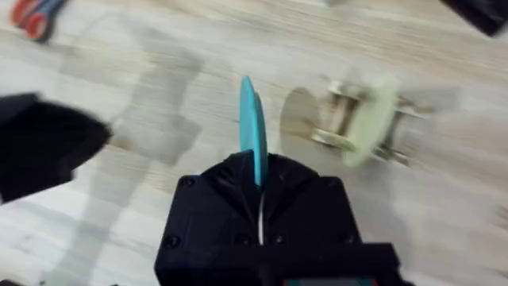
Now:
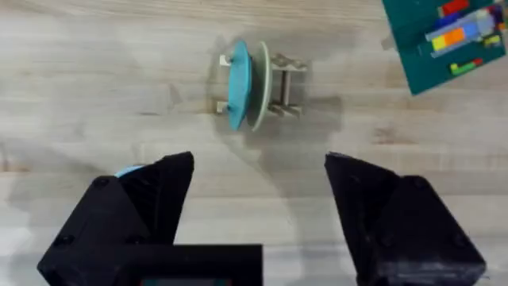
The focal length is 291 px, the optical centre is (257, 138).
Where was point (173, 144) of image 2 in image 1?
hidden
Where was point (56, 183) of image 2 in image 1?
[144, 167]
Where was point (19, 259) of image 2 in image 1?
[92, 226]
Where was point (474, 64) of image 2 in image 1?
out of view
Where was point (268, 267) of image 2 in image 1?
out of view
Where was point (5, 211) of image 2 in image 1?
[97, 179]
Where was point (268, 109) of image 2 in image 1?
[373, 150]
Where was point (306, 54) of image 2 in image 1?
[430, 100]
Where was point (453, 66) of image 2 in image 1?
out of view
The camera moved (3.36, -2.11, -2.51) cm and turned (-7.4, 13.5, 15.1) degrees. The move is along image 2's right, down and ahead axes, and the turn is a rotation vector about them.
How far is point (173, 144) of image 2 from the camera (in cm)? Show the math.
In image 1: hidden, so can't triangulate
Depth ≈ 44.6 cm
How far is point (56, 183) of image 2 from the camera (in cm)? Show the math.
In image 1: (144, 167)
Lens distortion: small
With the camera's turn undone = (144, 167) rotated by (7.4, -13.5, -15.1) degrees = (67, 172)
Shift in x = 67 - 56 = 11 px
Pixels from centre = 67 - 257 = -190 px
Depth = (focal length × move right - pixels from centre × move ahead) / shift = (291 × 3.36 - (-190) × (-2.51)) / 11 = (977.76 - 476.9) / 11 = 500.86 / 11 = 45.5 cm
